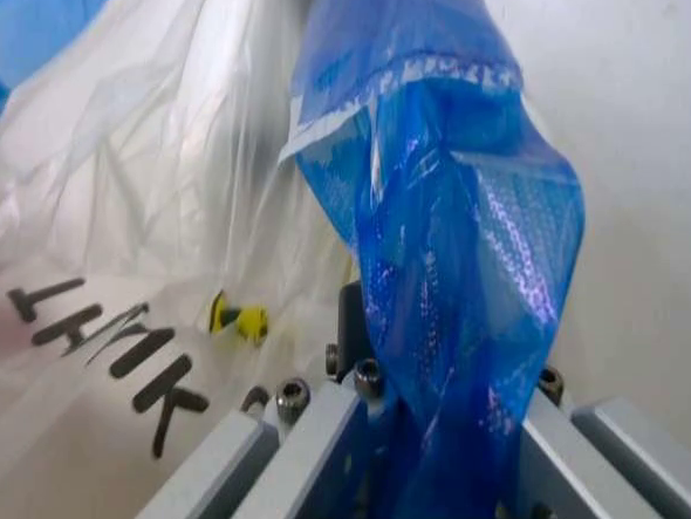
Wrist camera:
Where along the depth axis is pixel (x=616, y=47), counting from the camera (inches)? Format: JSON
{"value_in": 10}

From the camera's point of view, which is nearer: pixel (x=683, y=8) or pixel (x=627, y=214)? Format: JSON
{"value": "pixel (x=683, y=8)"}

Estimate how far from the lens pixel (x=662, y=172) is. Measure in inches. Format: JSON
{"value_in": 11}

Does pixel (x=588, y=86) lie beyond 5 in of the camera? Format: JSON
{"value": true}

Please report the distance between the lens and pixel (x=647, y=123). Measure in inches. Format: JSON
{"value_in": 11}

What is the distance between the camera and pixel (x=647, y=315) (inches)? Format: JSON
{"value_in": 13}

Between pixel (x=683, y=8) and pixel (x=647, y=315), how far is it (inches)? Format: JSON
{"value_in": 7}

